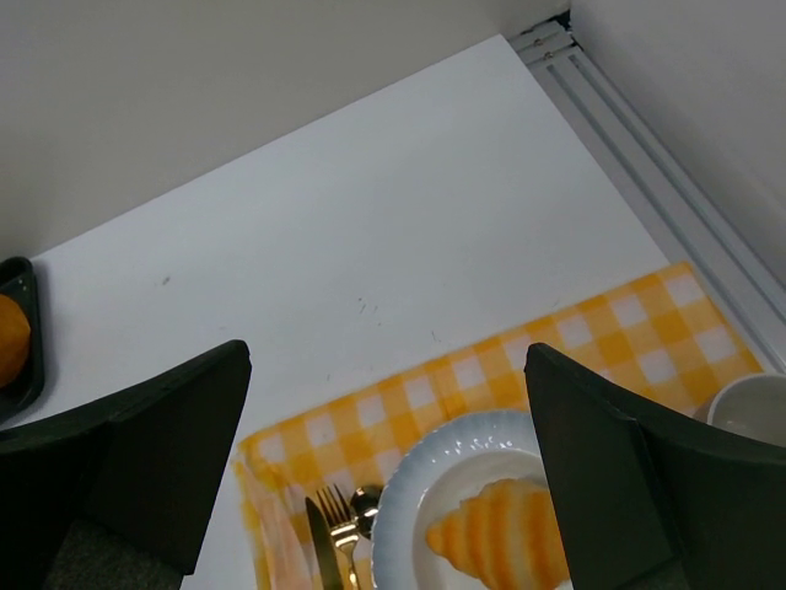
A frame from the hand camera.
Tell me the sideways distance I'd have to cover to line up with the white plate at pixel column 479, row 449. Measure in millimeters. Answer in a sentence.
The side offset from the fingertips to the white plate at pixel column 479, row 449 works out to 68 mm to the right.
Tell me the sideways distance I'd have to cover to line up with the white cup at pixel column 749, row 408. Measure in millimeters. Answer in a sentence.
The side offset from the fingertips to the white cup at pixel column 749, row 408 works out to 250 mm to the right.
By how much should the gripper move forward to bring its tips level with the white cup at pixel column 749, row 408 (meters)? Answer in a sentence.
Along the tool axis, the white cup at pixel column 749, row 408 sits beyond the tool tip by 0.07 m.
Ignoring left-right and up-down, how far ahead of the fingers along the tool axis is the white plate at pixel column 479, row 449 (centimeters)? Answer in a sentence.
In the pointing direction, the distance still to close between the jaws and the white plate at pixel column 479, row 449 is 8 cm.
